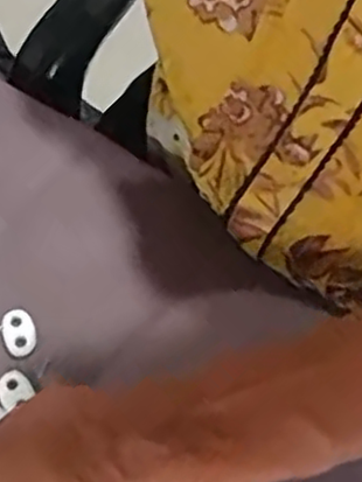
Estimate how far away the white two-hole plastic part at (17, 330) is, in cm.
36.6
